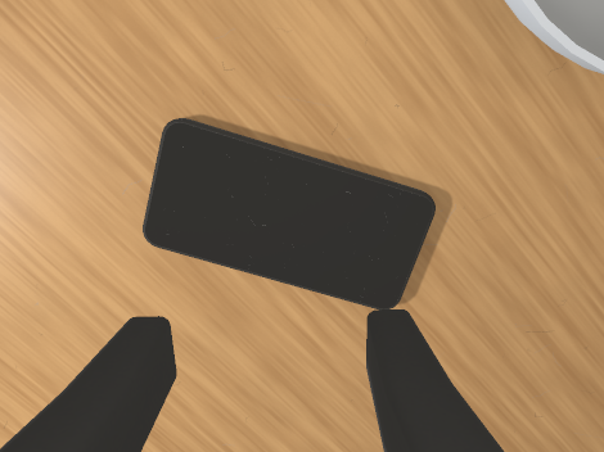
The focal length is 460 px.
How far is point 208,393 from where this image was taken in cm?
28.6

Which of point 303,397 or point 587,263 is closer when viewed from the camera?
point 587,263

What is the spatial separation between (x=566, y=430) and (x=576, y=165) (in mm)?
172

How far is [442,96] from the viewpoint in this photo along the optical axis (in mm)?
232

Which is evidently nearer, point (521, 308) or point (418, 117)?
point (418, 117)

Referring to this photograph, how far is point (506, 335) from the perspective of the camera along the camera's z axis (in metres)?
0.270

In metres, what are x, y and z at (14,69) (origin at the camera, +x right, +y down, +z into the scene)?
(-0.144, -0.079, 0.233)

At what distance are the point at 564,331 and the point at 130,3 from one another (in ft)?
0.975

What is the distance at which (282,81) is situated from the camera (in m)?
0.232

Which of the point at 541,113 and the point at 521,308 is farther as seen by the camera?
the point at 521,308

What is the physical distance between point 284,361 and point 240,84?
16.2 cm

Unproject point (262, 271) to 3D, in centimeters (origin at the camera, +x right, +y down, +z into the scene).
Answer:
(-2.2, 2.5, 25.3)

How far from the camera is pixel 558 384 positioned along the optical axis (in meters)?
0.279

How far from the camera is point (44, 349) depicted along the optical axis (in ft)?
0.915

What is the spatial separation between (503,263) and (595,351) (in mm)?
84

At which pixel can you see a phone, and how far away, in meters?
(284, 215), 0.243 meters

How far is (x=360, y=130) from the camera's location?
0.238 m

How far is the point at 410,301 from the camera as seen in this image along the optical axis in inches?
10.44
